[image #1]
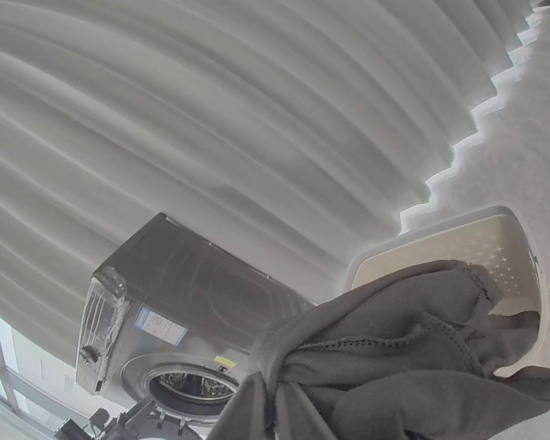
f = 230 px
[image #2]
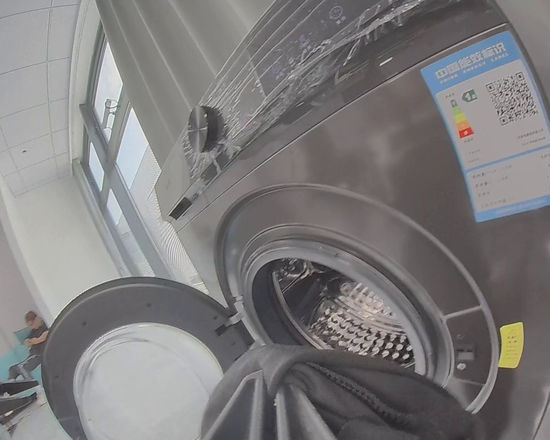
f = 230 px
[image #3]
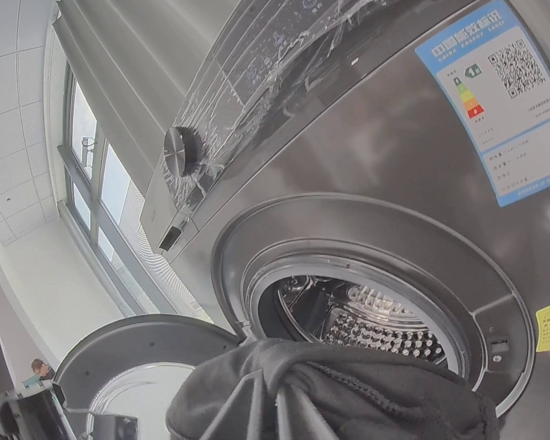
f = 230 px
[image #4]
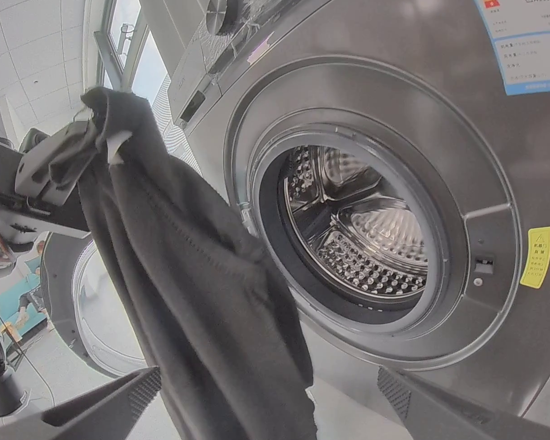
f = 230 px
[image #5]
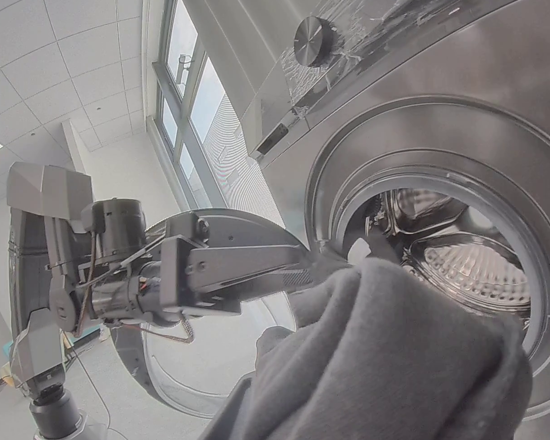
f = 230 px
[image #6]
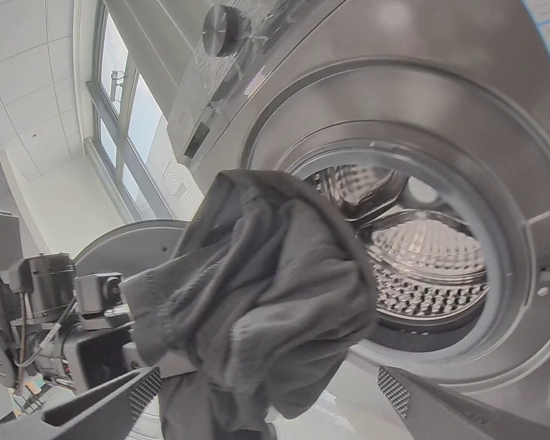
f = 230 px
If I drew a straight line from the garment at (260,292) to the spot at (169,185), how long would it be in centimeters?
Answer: 253.6 centimetres
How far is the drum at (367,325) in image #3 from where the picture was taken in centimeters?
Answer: 48.7 centimetres
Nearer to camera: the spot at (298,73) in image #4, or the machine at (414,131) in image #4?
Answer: the machine at (414,131) in image #4
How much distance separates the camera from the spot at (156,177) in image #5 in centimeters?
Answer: 352.7 centimetres
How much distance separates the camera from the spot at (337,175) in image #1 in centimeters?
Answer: 79.9 centimetres
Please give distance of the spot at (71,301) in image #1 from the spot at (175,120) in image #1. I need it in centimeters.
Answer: 98.0 centimetres
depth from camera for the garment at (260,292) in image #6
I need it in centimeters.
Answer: 10.0 centimetres
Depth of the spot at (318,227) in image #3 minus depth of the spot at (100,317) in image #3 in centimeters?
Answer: -241.1 centimetres
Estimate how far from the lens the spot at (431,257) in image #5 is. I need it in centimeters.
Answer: 54.0 centimetres
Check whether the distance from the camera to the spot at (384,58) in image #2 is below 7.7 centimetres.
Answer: nope
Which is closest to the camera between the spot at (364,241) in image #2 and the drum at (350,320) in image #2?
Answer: the spot at (364,241) in image #2
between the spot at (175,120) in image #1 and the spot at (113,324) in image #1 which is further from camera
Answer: the spot at (175,120) in image #1
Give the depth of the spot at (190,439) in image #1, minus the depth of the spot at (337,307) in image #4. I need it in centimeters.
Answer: 16.2 centimetres
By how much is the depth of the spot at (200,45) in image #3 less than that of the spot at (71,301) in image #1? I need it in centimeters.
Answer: 20.3 centimetres
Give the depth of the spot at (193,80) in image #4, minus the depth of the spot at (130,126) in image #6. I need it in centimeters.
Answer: -184.3 centimetres
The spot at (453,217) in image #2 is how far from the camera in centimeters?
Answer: 14.6 centimetres
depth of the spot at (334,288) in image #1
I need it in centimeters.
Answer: 98.4 centimetres
